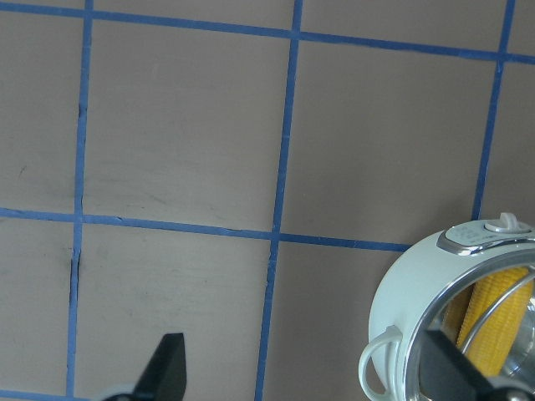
<question>I'd like to know the vertical offset, gripper frame, from my fingers' line to the corn at (491, 346). Give it in mm. Use signs: + is down.</question>
<answer>114</answer>
<question>Is the corn at (491, 346) to your left, gripper-wise?</question>
<answer>No.</answer>
<question>What is the forward (approach-axis) distance from the jaw tips to the corn at (491, 346)? Give it in mm.</question>
<answer>222</answer>
